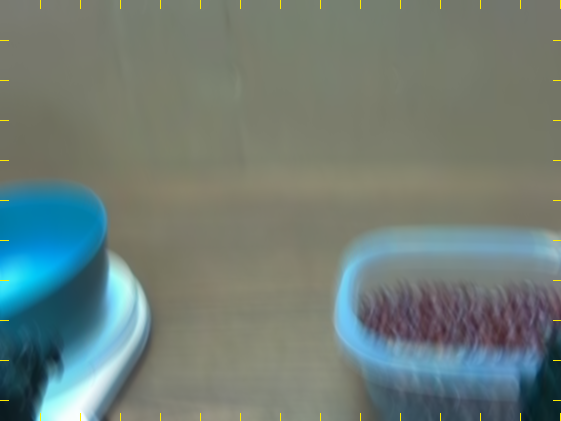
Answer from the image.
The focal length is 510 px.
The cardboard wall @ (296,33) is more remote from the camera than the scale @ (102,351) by 9.0 inches.
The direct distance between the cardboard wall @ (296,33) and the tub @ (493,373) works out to 17.2 inches.
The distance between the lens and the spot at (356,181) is 23.4 inches.
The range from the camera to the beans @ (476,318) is 12.0 inches.
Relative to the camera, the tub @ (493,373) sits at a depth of 9.4 inches.
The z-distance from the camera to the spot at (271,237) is 19.7 inches.
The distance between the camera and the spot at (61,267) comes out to 15.5 inches.
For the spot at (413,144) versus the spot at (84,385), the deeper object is the spot at (413,144).
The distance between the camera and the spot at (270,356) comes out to 14.1 inches.
